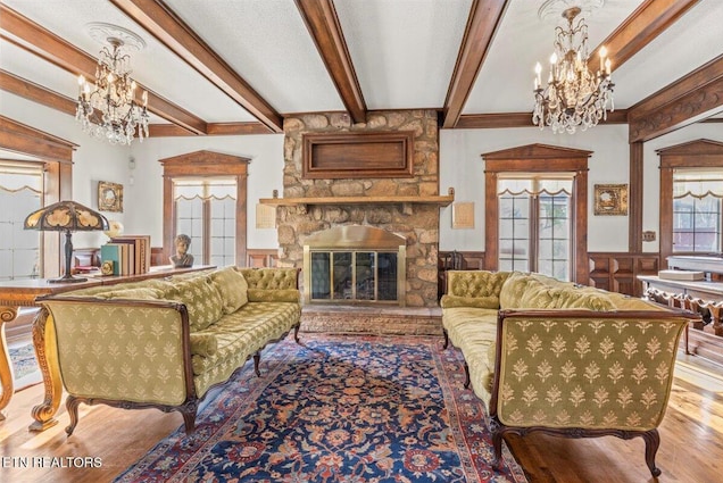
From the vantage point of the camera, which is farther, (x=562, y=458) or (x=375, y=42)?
(x=375, y=42)

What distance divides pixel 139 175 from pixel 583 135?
6.69m

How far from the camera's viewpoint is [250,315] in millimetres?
3117

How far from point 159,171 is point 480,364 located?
18.3 feet

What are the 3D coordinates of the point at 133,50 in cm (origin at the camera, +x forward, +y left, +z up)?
(317, 205, 172)

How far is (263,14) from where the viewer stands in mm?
2647

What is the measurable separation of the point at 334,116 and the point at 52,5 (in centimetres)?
303

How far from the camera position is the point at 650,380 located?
5.61 ft

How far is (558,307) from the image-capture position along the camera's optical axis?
219 centimetres

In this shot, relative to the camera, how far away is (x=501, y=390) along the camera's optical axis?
69.0 inches

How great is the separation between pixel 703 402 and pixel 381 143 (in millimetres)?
4071

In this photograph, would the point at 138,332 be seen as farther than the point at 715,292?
No

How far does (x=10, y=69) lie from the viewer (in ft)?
11.7

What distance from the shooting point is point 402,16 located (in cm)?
268

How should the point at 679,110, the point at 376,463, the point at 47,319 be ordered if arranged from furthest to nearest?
the point at 679,110 → the point at 47,319 → the point at 376,463

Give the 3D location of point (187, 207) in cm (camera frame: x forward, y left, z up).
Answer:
(567, 282, 55)

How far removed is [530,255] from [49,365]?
211 inches

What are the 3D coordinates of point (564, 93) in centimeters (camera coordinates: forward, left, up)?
(278, -161, 117)

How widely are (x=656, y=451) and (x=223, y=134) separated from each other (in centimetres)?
584

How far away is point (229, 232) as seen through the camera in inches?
222

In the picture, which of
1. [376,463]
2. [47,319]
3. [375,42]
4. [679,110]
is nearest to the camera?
[376,463]

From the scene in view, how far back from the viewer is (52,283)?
90.9 inches

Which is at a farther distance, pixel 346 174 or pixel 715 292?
pixel 346 174
